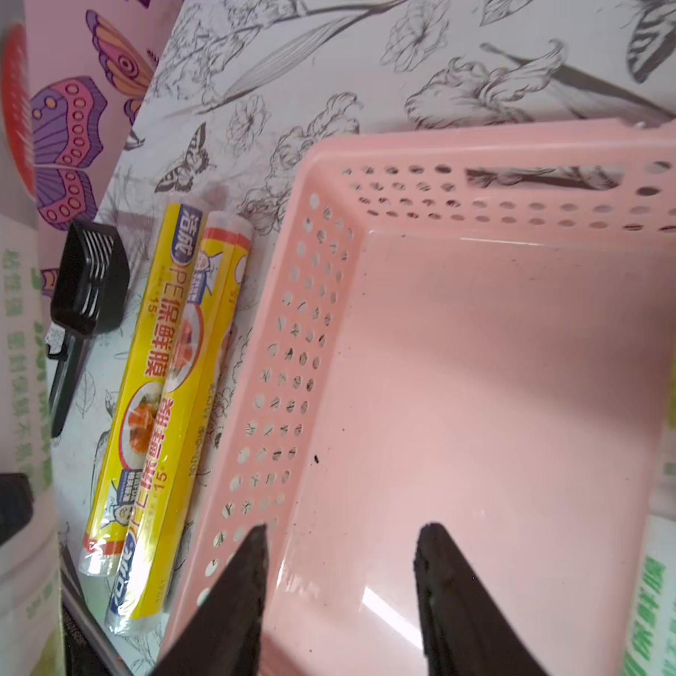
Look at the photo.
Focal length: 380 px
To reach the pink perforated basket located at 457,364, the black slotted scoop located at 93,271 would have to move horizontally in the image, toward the right.
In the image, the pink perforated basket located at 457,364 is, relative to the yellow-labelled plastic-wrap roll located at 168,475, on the right.
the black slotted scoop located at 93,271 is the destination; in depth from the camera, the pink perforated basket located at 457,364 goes farther
